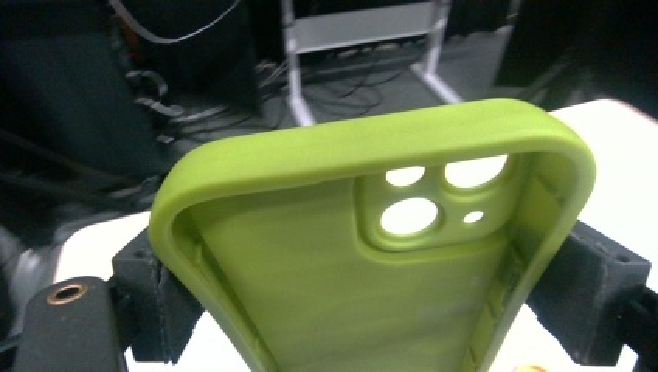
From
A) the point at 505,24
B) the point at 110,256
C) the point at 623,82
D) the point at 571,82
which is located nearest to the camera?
the point at 110,256

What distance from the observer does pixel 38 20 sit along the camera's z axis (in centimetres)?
83.0

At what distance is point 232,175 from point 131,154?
130.2 centimetres

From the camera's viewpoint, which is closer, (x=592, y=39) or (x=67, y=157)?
(x=67, y=157)

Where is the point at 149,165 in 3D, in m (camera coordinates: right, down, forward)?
(-0.650, -0.074, 1.223)

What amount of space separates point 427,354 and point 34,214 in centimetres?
135.2

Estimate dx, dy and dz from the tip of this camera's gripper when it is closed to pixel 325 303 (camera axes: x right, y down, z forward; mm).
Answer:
(-11, 24, -24)

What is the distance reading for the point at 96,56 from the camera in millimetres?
928

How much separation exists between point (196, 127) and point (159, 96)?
0.196 m

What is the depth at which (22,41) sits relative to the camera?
0.845m

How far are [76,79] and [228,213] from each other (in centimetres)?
116.2

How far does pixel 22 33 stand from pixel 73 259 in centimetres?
83.5

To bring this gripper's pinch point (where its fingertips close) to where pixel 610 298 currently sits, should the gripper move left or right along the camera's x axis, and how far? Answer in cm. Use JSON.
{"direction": "right", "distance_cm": 4.4}

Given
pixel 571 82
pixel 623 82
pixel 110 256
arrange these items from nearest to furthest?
pixel 110 256
pixel 623 82
pixel 571 82

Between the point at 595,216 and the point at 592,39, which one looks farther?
the point at 592,39

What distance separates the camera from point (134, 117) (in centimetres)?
108.4

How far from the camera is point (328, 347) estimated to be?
0.347ft

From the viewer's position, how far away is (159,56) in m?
1.322

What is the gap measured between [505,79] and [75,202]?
1.706 m

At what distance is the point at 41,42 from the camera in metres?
0.860

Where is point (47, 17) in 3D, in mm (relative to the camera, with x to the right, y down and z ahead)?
(-699, -418, 833)

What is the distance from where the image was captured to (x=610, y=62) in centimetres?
119.1

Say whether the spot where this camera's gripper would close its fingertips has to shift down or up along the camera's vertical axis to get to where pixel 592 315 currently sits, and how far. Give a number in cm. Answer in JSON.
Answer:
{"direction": "down", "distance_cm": 2.0}

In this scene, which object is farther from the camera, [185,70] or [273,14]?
[273,14]

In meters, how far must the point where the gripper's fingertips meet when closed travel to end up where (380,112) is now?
1.547

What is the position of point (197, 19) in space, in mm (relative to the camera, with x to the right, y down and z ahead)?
(-445, -571, 1147)

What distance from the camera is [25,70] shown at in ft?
2.908
